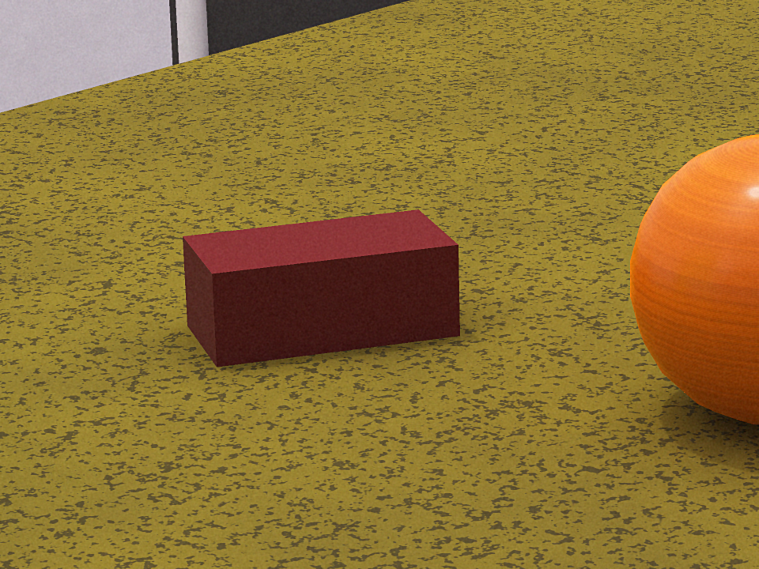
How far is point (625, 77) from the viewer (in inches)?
35.30

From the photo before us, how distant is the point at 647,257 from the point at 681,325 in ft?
0.063

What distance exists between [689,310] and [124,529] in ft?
0.431

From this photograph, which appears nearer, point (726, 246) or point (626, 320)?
point (726, 246)

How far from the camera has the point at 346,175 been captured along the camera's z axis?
2.576 ft

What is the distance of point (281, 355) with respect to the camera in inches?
24.75

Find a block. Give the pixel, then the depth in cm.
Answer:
[321, 287], 62.6 cm

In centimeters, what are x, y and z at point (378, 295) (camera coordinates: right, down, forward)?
(0.0, 0.3, 63.1)

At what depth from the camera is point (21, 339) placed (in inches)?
25.51

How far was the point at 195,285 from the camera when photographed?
638 mm

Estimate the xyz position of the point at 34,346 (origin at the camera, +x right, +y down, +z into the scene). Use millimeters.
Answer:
(-88, 16, 643)

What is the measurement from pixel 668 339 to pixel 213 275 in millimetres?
120

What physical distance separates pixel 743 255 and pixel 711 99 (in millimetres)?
326

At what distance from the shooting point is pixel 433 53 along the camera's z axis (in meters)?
0.939

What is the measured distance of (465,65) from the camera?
3.019ft

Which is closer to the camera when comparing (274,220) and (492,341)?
(492,341)

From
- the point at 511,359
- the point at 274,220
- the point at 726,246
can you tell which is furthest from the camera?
the point at 274,220

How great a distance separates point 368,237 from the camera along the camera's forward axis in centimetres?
64.1
